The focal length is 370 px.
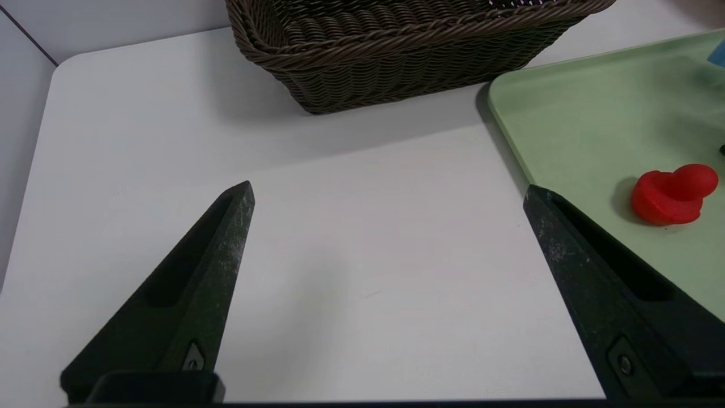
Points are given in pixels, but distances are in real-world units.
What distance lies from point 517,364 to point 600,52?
316 millimetres

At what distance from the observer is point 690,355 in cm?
6.2

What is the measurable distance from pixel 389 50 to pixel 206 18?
0.875 feet

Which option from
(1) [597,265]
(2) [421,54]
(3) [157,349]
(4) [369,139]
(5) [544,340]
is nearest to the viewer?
(3) [157,349]

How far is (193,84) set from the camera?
37.7 cm

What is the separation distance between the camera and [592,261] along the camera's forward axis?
0.09 m

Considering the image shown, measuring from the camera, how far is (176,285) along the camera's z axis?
3.06 inches

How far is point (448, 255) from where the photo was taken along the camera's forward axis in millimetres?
279

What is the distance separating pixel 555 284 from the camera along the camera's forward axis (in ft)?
0.87

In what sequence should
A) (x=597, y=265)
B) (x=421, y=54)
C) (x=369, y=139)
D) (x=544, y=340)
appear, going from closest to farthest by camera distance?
(x=597, y=265) → (x=544, y=340) → (x=421, y=54) → (x=369, y=139)

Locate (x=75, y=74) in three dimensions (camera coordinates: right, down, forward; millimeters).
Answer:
(-312, -144, 392)

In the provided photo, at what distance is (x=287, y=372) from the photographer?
0.24 meters

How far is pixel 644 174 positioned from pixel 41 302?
47.6cm

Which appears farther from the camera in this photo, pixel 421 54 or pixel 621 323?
pixel 421 54

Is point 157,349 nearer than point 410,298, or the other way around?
point 157,349

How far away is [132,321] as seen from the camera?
0.225ft

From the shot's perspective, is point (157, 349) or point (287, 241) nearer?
point (157, 349)

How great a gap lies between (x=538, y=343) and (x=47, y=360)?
341 mm

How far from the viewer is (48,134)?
353 millimetres

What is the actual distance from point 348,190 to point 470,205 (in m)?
0.10

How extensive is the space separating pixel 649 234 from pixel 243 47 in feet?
1.09

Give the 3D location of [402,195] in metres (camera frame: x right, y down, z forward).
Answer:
(0.034, -0.010, 0.305)

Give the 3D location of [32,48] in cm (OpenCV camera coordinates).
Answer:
(-34.6, -16.6, 38.1)
